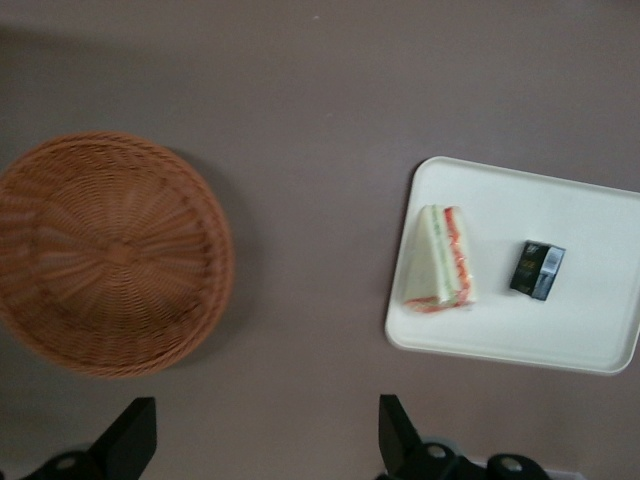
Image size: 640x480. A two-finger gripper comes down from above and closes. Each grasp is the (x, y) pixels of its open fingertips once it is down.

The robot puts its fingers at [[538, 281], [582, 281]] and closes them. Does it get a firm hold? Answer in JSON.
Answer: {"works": false, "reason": "finger_hits_object"}

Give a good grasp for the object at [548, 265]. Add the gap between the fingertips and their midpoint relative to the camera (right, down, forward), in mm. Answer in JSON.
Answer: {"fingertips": [[527, 301], [538, 237]], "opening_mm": 87, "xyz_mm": [283, 33, 519]}

